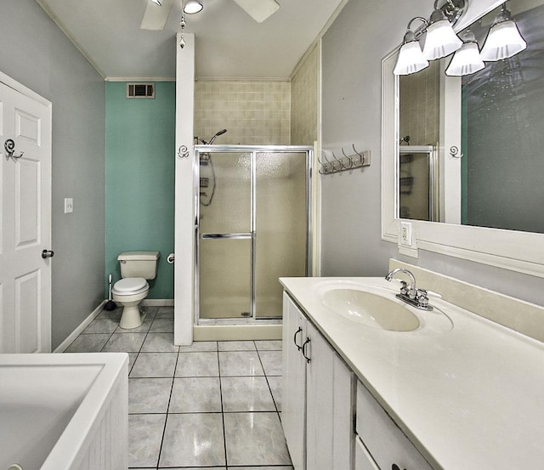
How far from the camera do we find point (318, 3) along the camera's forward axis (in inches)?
94.5

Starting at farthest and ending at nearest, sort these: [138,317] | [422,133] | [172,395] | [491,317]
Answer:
[138,317]
[172,395]
[422,133]
[491,317]

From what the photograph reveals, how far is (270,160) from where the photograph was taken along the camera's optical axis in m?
2.98

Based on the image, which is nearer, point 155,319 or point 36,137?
point 36,137

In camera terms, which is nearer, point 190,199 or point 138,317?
point 190,199

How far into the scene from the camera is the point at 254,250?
3020 millimetres

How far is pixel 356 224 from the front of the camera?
2.16 m

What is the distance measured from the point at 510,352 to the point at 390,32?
164 centimetres

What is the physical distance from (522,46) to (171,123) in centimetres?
354

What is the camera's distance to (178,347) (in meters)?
2.84

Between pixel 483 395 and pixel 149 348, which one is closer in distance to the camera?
pixel 483 395

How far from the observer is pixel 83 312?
3.23 metres

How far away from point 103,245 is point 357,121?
3.11 meters

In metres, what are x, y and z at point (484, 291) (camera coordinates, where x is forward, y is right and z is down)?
(1.11, 0.72, 0.19)

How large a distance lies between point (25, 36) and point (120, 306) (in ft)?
9.05

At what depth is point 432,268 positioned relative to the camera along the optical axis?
141cm

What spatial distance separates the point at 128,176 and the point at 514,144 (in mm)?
3748

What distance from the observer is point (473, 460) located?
465 mm

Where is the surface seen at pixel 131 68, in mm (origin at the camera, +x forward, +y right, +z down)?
(3518, -1511, -1790)

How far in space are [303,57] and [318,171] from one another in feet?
3.99

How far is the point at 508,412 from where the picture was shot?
578mm

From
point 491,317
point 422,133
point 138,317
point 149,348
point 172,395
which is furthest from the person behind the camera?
point 138,317

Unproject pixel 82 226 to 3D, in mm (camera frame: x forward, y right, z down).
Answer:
(3158, -1833, -82)
